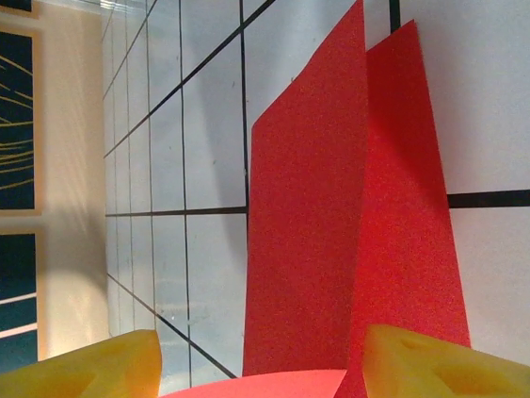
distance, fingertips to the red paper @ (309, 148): 0.081 meters
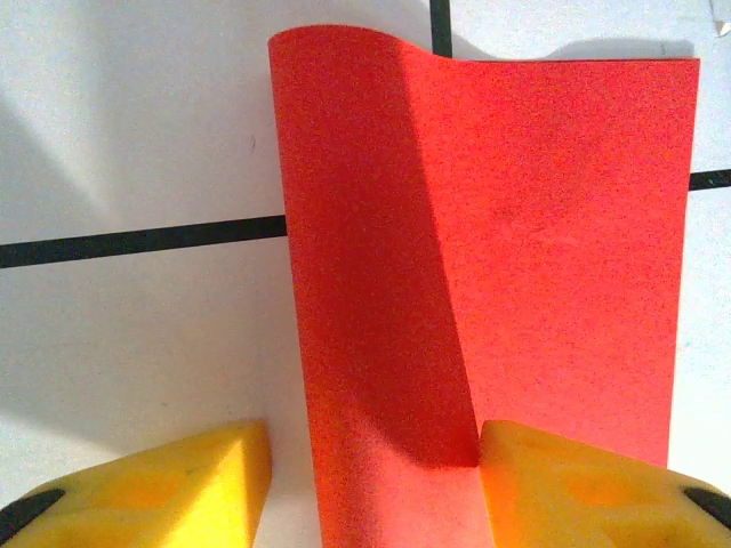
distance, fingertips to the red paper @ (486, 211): 0.052 meters
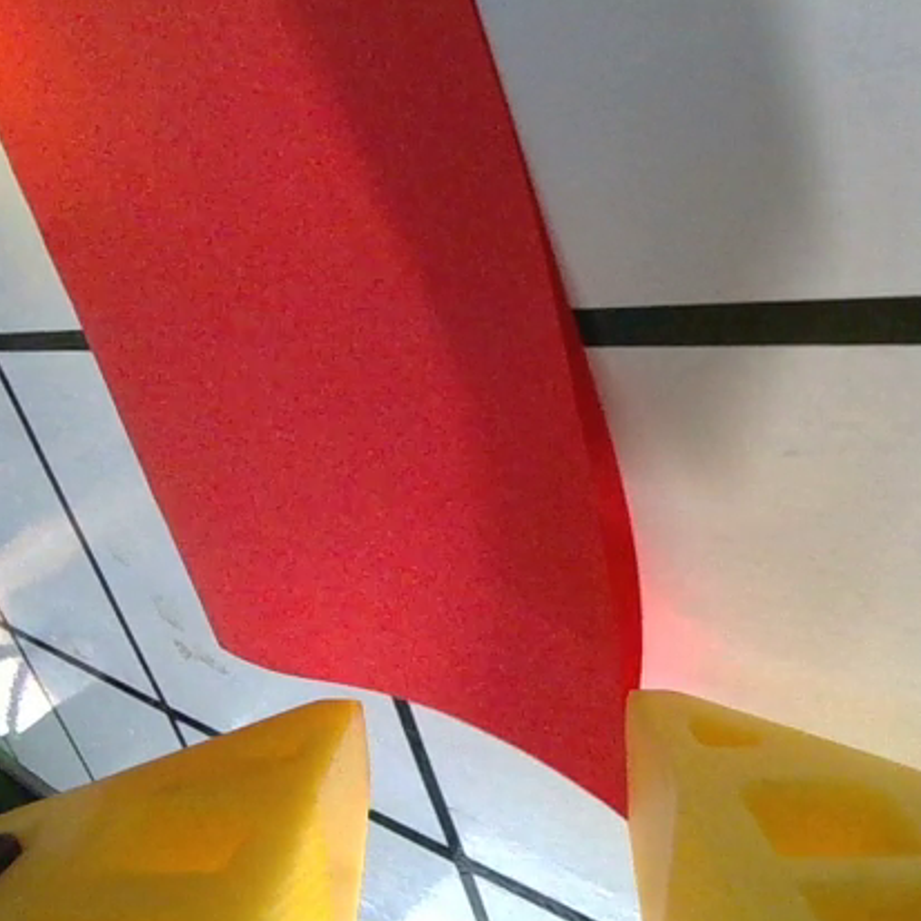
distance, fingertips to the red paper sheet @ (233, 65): 0.080 meters
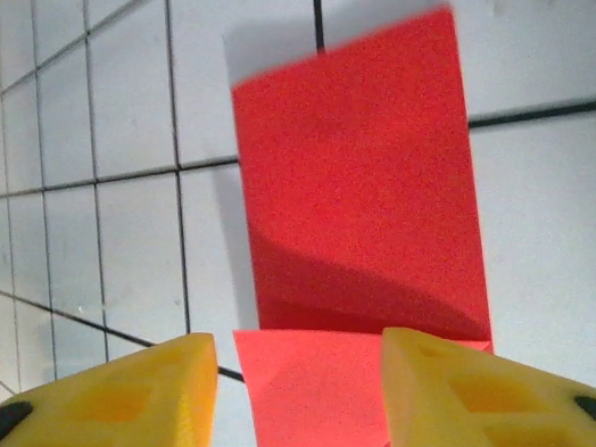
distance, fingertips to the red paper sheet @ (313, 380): 0.084 meters
